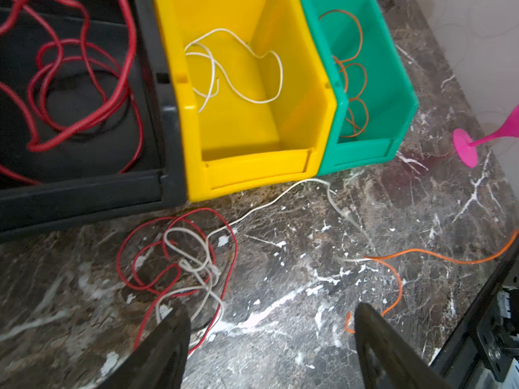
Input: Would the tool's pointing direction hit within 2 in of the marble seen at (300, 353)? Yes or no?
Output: No.
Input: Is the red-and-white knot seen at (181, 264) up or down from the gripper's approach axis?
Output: down
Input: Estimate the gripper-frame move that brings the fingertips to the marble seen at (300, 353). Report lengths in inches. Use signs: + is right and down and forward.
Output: 1.0, 4.7, 2.0
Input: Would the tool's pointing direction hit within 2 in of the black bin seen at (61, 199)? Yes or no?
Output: No.
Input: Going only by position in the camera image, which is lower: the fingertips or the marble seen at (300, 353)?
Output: The marble seen at (300, 353).
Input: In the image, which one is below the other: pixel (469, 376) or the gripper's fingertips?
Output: Pixel (469, 376).
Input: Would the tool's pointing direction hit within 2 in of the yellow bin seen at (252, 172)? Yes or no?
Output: Yes.
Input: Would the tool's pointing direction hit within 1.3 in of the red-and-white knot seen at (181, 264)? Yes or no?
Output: No.
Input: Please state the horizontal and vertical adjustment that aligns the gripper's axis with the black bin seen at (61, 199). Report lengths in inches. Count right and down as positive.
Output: -4.5, -1.2
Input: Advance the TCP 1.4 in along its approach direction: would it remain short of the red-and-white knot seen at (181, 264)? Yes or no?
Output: Yes.
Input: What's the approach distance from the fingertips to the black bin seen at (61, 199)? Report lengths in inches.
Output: 1.7
